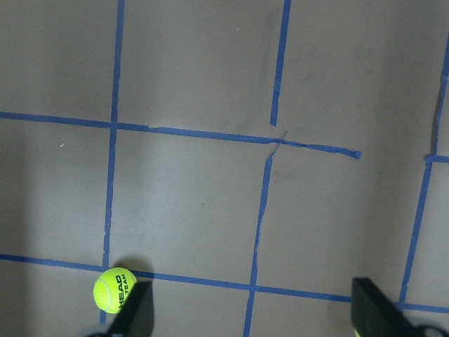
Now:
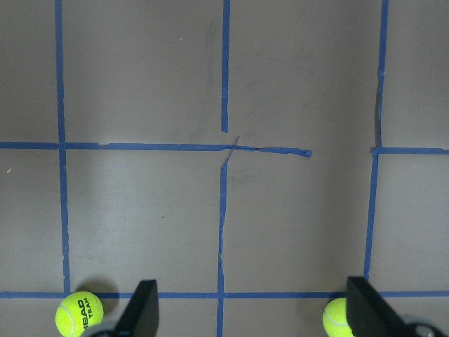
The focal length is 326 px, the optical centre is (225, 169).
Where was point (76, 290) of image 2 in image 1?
[114, 265]
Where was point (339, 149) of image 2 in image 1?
[390, 153]
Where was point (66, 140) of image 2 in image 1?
[118, 120]
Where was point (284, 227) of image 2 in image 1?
[324, 227]
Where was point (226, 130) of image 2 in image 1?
[274, 124]
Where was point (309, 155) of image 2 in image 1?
[357, 156]
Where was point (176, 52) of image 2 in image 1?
[232, 41]
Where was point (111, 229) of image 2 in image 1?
[152, 210]
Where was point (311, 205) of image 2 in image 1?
[354, 208]
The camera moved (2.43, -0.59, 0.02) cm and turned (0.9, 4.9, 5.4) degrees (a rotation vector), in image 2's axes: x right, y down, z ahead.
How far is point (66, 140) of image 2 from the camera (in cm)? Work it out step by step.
In image 1: (118, 120)
Lens distortion: small
Corrected for the turn = (118, 120) rotated by (-0.9, -4.9, -5.4) degrees = (82, 136)
Disparity in x = 82 - 66 = 16 px
Pixels from centre = 82 - 225 = -143 px
Depth = (focal length × move right - pixels from centre × move ahead) / disparity = (326 × 2.43 - (-143) × 0.02) / 16 = (792.18 - (-2.86)) / 16 = 795.04 / 16 = 49.7 cm
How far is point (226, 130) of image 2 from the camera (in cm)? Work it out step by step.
In image 1: (274, 124)
Lens distortion: small
Corrected for the turn = (274, 124) rotated by (-0.9, -4.9, -5.4) degrees = (242, 127)
Disparity in x = 242 - 226 = 16 px
Pixels from centre = 242 - 225 = 17 px
Depth = (focal length × move right - pixels from centre × move ahead) / disparity = (326 × 2.43 - 17 × 0.02) / 16 = (792.18 - 0.34) / 16 = 791.84 / 16 = 49.5 cm
